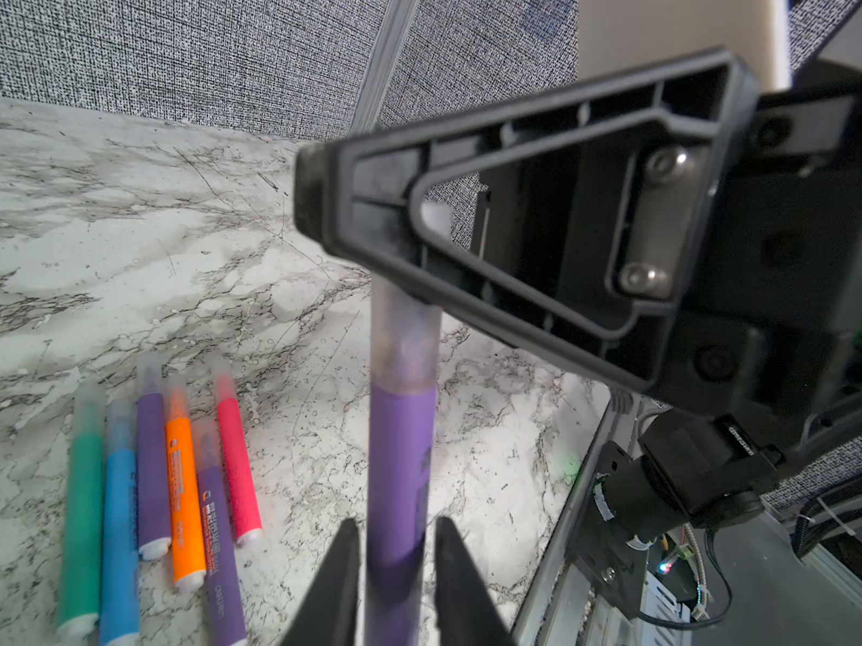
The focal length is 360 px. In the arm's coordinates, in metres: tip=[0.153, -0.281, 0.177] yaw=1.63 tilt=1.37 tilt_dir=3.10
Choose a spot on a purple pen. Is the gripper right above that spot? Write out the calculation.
Purple pen: pixel (400, 464)
Going straight down, the gripper lands at: (393, 533)
Gap right in the image ≈ -0.010 m
Gap up in the image ≈ 0.004 m
Image right, in the arm's axes = (cos(yaw), sin(yaw)) = (cos(1.63), sin(1.63)) = (-0.059, 0.998)
Image up, in the arm's axes = (-sin(yaw), cos(yaw)) = (-0.998, -0.059)
Move = gap right × image right + gap up × image up = -0.010 × (-0.059, 0.998) + 0.004 × (-0.998, -0.059) = (-0.003, -0.010) m
New position = tip + move = (0.153, -0.281) + (-0.003, -0.010) = (0.150, -0.291) m
Distance to move = √((-0.003)² + (-0.010)²) = 0.010 m
Lined up (within 0.02 m)? 0.010 < 0.02, so yes
